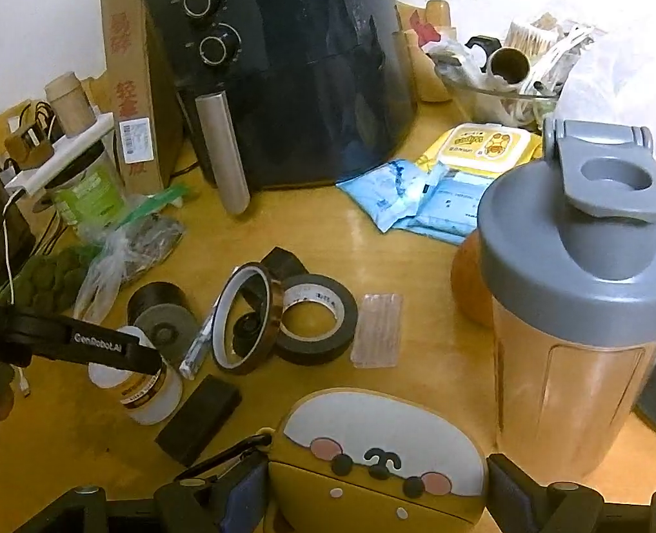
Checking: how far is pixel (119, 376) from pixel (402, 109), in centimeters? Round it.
It's about 42cm.
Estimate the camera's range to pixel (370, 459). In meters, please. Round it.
0.12m, roughly.
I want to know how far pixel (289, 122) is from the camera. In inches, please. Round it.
I'd estimate 19in.
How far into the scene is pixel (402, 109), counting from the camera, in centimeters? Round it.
Its depth is about 55cm.
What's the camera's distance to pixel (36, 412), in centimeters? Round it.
The camera is 40cm from pixel (36, 412).
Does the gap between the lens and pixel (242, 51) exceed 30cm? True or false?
true
